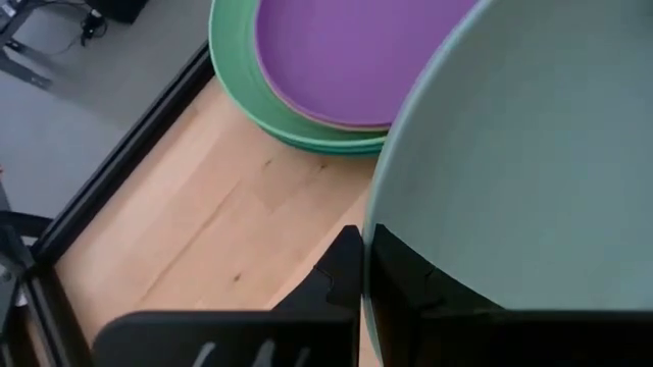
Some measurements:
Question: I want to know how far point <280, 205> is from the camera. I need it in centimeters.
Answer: 27.0 centimeters

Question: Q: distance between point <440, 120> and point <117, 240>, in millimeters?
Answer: 333 millimeters

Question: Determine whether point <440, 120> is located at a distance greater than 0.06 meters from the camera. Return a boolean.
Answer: True

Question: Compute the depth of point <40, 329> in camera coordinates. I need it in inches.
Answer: 11.5 inches

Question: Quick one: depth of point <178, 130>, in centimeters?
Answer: 33.5 centimeters

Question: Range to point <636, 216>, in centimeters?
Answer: 13.0 centimeters

